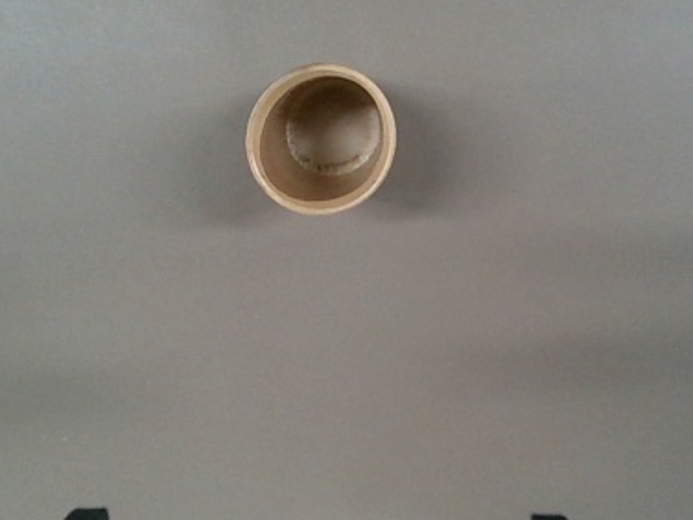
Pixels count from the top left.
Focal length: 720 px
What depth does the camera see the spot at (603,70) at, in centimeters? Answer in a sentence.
The camera is separated from the spot at (603,70) by 49.7 cm.

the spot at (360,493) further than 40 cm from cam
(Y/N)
Y

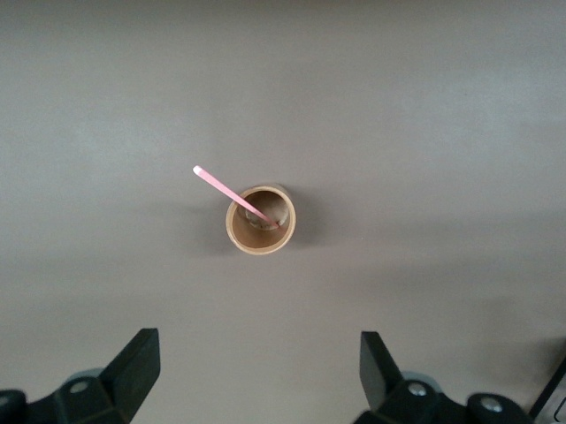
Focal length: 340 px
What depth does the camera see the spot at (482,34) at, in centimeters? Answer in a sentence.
The camera is separated from the spot at (482,34) by 48.7 cm.

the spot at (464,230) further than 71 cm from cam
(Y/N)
N

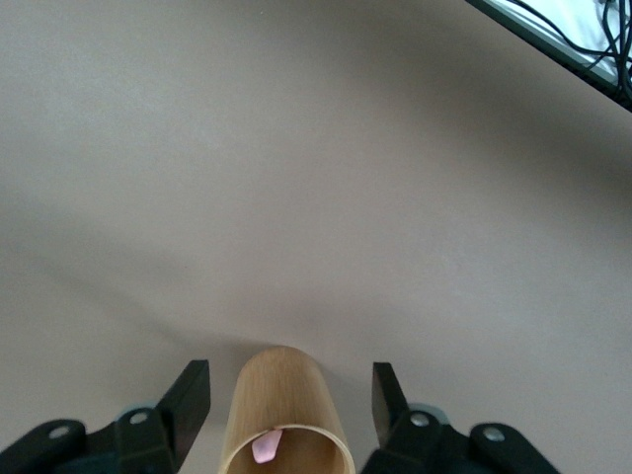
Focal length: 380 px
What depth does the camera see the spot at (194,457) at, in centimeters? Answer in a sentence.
The camera is separated from the spot at (194,457) by 34.3 cm.

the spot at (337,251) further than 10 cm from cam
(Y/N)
Y

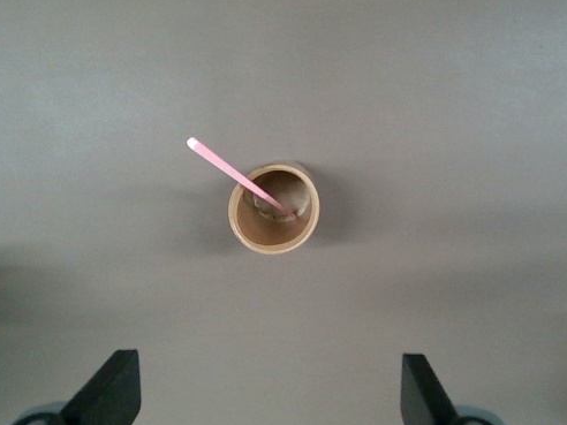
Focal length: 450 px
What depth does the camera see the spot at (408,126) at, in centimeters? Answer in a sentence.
The camera is separated from the spot at (408,126) by 50.4 cm.

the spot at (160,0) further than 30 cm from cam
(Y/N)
Y

